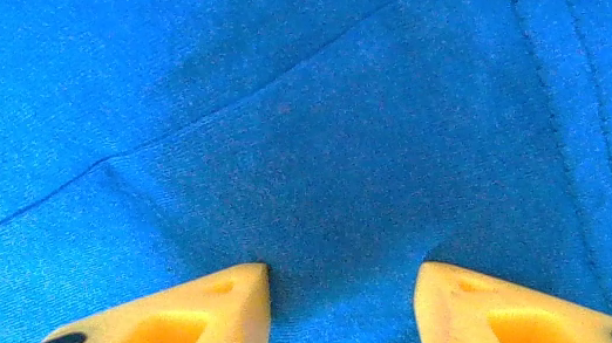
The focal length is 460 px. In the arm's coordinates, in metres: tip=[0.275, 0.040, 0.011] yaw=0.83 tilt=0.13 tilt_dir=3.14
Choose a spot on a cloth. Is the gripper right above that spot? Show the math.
Cloth: pixel (319, 45)
Where the gripper would land: (347, 283)
Offset right in the image ~ -0.004 m
Offset up in the image ~ 0.049 m
Image right, in the arm's axes = (cos(yaw), sin(yaw)) = (cos(0.83), sin(0.83)) = (0.675, 0.738)
Image up, in the arm's axes = (-sin(yaw), cos(yaw)) = (-0.738, 0.675)
Move = offset right * image right + offset up * image up = -0.004 * (0.675, 0.738) + 0.049 * (-0.738, 0.675) = (-0.039, 0.030) m
New position = tip + move = (0.275, 0.040) + (-0.039, 0.030) = (0.236, 0.070) m
Length of the move = sqrt((-0.039)**2 + 0.030**2) = 0.049 m
Lined up (within 0.02 m)? 0.049 >= 0.02, so no
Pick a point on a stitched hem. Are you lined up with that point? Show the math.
Stitched hem: pixel (576, 68)
Where the gripper would land: (347, 283)
Offset right in the image ~ 0.039 m
Offset up in the image ~ 0.045 m
Image right, in the arm's axes = (cos(yaw), sin(yaw)) = (cos(0.83), sin(0.83)) = (0.675, 0.738)
Image up, in the arm's axes = (-sin(yaw), cos(yaw)) = (-0.738, 0.675)
Move = offset right * image right + offset up * image up = 0.039 * (0.675, 0.738) + 0.045 * (-0.738, 0.675) = (-0.007, 0.059) m
New position = tip + move = (0.275, 0.040) + (-0.007, 0.059) = (0.268, 0.099) m
Length of the move = sqrt((-0.007)**2 + 0.059**2) = 0.059 m
Lined up (within 0.02 m)? 0.059 >= 0.02, so no
